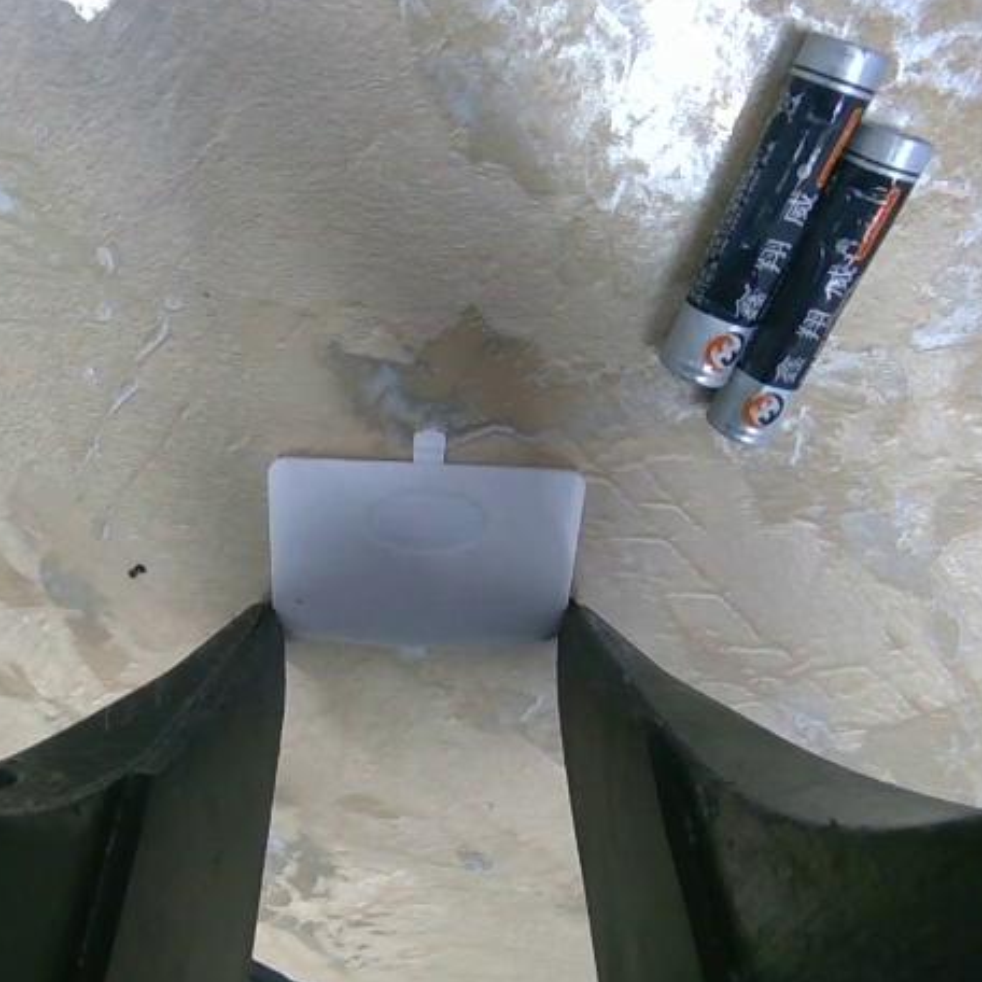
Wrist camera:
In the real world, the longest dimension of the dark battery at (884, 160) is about 42 millimetres.
